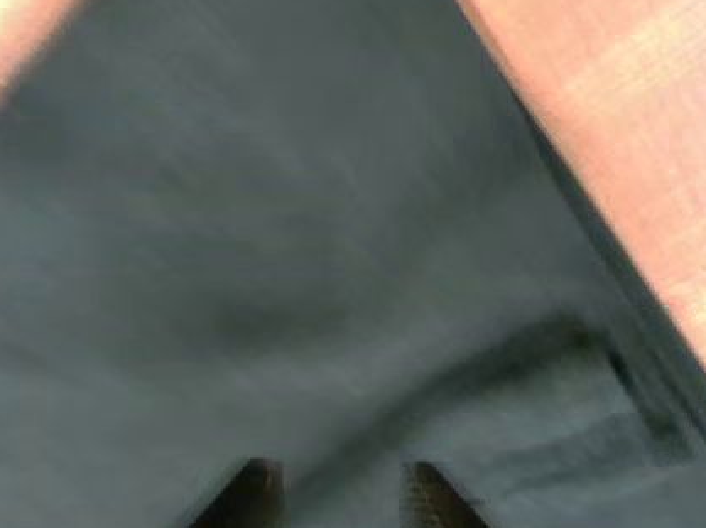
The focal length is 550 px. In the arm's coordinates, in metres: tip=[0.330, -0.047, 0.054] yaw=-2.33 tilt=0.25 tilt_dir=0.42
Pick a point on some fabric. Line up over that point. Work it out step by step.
Fabric: at (245, 240)
Where the gripper would land: (395, 330)
Gap right in the picture ≈ -0.045 m
Gap up in the picture ≈ 0.024 m
Picture right, in the arm's axes = (cos(yaw), sin(yaw)) = (cos(-2.33), sin(-2.33)) = (-0.688, -0.725)
Picture up, in the arm's axes = (-sin(yaw), cos(yaw)) = (0.725, -0.688)
Move = gap right · picture right + gap up · picture up = -0.045 · (-0.688, -0.725) + 0.024 · (0.725, -0.688) = (0.048, 0.016) m
Goal = tip + move = (0.330, -0.047) + (0.048, 0.016) = (0.378, -0.031) m
Length of the move = √(0.048² + 0.016²) = 0.051 m
Lined up to begin with (within 0.02 m)? 0.051 ≥ 0.02, so no
